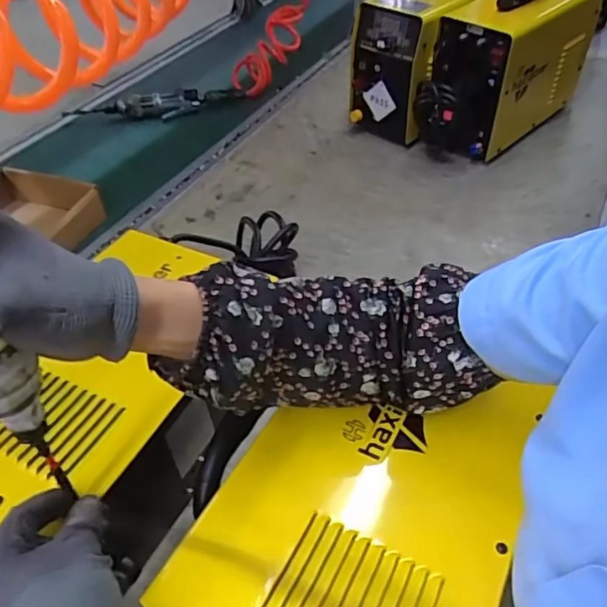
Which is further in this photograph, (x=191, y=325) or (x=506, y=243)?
(x=506, y=243)

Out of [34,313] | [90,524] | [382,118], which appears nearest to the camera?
[34,313]

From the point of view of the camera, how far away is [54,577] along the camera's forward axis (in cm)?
29.6

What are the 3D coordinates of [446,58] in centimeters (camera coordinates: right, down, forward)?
(22.5, -38.4, 87.1)

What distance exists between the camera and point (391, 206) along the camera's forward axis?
2.834 ft

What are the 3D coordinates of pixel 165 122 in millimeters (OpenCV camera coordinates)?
(-266, -349, 1079)

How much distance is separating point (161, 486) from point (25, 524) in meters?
0.17

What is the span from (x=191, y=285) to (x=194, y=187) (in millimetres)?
609

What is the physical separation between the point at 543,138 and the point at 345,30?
2.212 ft

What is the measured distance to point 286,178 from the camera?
0.92 m

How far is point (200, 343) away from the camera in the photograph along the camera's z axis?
1.042ft

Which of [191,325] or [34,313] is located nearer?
[34,313]

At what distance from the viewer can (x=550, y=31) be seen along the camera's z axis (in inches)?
33.55

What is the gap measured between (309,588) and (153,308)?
198 mm

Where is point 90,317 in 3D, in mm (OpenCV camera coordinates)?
(-103, 7, 268)

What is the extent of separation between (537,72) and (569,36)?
0.322 feet

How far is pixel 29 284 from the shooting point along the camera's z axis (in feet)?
0.80

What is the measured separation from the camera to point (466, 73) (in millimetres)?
855

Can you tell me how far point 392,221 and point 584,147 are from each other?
0.42 m

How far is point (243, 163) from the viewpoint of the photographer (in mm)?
957

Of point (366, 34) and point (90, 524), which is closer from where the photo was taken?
point (90, 524)

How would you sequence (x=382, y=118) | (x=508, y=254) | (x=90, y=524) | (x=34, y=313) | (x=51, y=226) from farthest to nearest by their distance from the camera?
(x=382, y=118) > (x=51, y=226) > (x=508, y=254) > (x=90, y=524) > (x=34, y=313)

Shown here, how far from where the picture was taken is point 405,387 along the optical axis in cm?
39.1
